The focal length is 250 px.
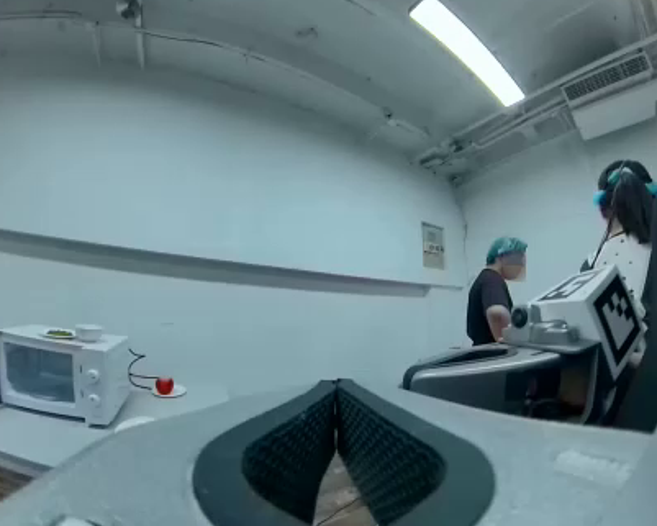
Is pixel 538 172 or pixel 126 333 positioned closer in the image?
pixel 126 333

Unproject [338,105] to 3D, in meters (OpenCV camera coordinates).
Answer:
(0.084, -1.555, 2.194)

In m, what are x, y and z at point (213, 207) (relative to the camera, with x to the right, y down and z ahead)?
(-0.866, -0.416, 1.759)

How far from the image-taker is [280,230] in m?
1.98

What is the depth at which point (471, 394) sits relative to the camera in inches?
4.98

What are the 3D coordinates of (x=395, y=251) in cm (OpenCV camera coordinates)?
(70.1, -12.0, 252.2)

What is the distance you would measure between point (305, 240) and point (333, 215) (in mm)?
369

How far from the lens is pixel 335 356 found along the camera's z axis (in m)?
2.17

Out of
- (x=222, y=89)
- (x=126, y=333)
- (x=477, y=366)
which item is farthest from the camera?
(x=222, y=89)

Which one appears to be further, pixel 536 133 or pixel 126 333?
pixel 536 133

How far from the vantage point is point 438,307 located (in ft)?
9.25

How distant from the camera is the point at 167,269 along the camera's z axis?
166.4 cm

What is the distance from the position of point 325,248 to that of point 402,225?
1.00 m

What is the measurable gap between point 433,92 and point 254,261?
2352 mm

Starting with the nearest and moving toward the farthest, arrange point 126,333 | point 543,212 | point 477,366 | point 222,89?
point 477,366
point 126,333
point 222,89
point 543,212

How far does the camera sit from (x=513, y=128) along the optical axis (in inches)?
81.63

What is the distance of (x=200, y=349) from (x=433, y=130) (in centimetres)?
310.8

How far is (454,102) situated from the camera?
83.92 inches

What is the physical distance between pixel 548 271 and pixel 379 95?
2.58m

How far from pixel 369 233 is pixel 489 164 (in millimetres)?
2052

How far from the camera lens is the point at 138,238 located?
59.05 inches

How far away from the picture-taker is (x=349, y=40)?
1645 mm

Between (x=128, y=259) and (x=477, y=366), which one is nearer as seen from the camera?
(x=477, y=366)
